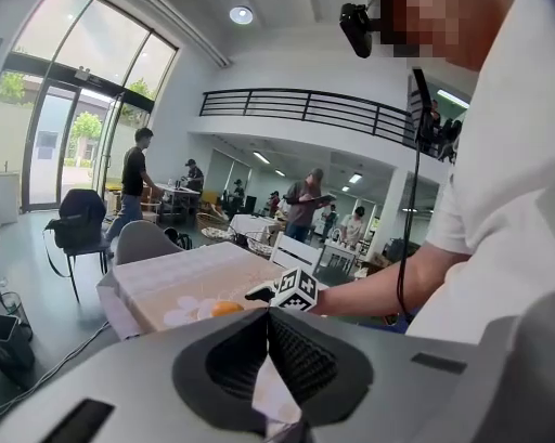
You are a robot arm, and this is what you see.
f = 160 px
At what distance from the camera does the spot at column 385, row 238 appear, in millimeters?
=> 2973
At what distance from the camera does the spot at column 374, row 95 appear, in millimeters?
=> 2816
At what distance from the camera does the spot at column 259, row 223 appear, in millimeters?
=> 2527
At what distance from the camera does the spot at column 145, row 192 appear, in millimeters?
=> 2934
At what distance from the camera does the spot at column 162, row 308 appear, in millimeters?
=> 362
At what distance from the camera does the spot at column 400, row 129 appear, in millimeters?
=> 2795
